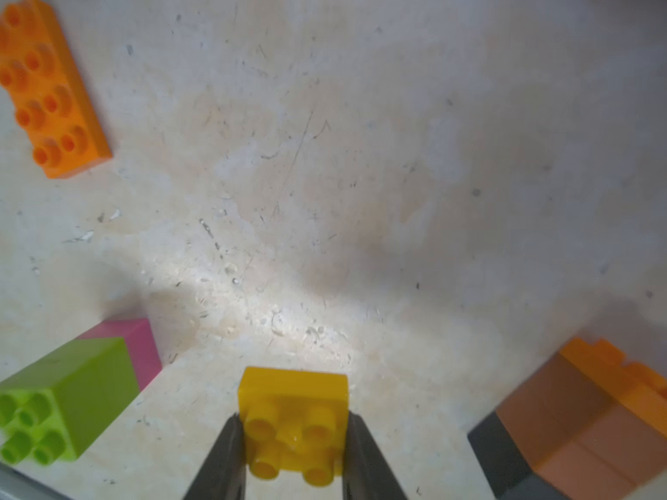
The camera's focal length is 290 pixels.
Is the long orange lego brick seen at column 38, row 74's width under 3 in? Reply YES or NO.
YES

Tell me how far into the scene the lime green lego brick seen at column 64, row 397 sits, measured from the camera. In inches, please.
4.4 in

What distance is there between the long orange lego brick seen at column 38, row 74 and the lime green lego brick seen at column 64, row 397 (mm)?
127 mm

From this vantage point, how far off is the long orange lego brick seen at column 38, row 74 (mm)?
126 mm

